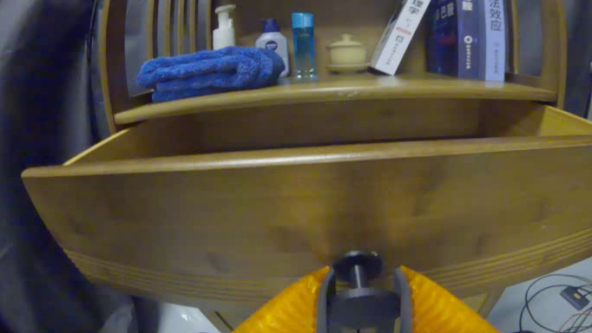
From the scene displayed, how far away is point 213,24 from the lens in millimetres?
534

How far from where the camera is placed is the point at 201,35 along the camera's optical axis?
508mm

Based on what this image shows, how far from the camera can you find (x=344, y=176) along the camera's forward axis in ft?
0.41

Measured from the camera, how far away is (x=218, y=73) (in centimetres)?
31.2

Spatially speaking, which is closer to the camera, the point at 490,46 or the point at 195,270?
the point at 195,270

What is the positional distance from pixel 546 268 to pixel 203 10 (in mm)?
702

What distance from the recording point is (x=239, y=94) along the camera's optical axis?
293mm

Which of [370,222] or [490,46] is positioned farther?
[490,46]

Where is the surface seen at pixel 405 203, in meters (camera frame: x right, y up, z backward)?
(0.052, -0.021, -0.128)

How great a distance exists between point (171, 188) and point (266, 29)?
1.528 feet

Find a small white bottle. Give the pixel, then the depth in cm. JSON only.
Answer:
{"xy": [272, 42], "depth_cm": 49.4}

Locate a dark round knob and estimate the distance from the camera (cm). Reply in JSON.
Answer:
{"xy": [358, 271], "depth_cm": 13.5}

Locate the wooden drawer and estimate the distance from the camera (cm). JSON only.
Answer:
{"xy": [342, 208], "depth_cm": 13.2}

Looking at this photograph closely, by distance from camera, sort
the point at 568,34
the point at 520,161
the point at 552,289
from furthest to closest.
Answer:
the point at 552,289, the point at 568,34, the point at 520,161

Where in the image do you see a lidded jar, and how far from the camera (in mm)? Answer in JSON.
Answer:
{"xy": [347, 55], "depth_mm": 454}

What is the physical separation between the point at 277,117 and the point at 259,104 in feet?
0.55

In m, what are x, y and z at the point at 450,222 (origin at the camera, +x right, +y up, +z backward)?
(0.080, -0.035, -0.130)

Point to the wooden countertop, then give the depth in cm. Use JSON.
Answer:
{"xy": [412, 88], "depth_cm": 25.2}

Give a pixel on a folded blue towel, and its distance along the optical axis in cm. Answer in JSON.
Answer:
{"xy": [208, 73], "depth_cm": 31.1}

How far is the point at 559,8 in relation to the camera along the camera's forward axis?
166 millimetres

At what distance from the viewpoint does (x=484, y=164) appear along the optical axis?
0.378ft

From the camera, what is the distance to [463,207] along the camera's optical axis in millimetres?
126

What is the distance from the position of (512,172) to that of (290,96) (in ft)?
0.66
